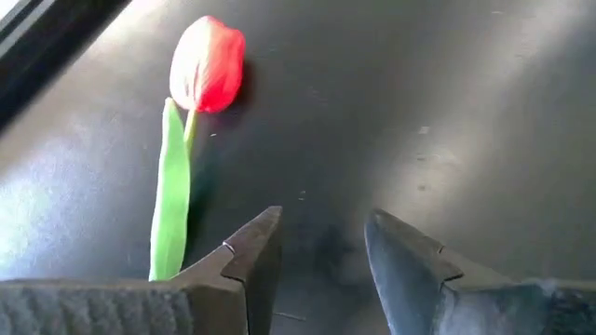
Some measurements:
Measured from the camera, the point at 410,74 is 16.0 centimeters away.
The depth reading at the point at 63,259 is 16.1 centimeters.
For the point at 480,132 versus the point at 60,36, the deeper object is the point at 60,36.
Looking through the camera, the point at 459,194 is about 14.6 centimeters away.
